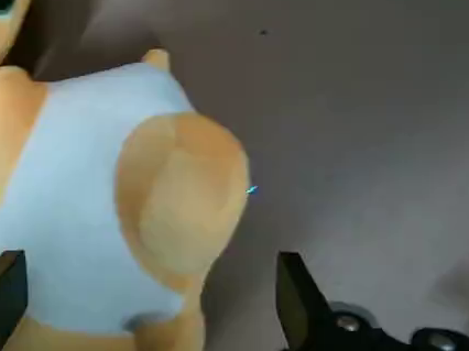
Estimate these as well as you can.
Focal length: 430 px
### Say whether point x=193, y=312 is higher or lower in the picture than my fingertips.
lower

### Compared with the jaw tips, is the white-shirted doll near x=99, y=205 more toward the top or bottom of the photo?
top

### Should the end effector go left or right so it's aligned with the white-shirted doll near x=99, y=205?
left

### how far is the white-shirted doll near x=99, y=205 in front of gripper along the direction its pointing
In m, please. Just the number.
0.032

